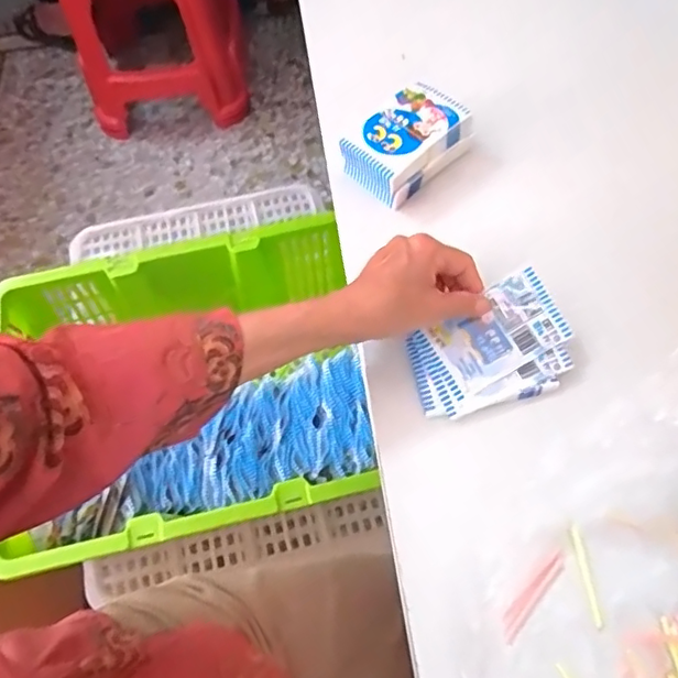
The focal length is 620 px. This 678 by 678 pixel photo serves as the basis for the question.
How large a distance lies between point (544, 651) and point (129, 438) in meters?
0.29

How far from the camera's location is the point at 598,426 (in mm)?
392

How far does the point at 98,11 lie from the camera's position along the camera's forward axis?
153.7 cm

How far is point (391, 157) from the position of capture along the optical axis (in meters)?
0.53

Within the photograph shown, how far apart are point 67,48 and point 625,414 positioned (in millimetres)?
1644

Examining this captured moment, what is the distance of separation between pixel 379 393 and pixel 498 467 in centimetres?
10.3

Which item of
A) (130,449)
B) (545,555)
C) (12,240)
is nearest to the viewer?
(130,449)

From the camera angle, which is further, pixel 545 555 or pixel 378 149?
pixel 378 149

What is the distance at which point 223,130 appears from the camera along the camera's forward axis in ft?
4.81

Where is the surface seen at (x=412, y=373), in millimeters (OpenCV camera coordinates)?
(57, 27, 481)

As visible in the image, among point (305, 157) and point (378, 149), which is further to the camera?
point (305, 157)

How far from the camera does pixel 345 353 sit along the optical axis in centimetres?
77.7

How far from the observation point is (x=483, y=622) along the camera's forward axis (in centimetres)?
40.1

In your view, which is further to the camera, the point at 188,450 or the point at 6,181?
the point at 6,181

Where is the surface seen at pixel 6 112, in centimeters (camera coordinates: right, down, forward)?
(-78.5, -53.3, 146.2)

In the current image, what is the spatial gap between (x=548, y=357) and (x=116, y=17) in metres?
1.54

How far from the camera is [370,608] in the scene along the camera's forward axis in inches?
20.83

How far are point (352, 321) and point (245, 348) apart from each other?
7.7 cm

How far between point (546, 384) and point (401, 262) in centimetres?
14.9

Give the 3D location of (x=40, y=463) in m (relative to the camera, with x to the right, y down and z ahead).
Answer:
(-0.162, 0.068, 0.337)

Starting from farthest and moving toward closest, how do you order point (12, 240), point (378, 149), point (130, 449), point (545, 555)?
point (12, 240) > point (378, 149) > point (545, 555) > point (130, 449)

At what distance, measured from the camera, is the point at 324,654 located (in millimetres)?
513

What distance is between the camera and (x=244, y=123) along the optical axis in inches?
58.59
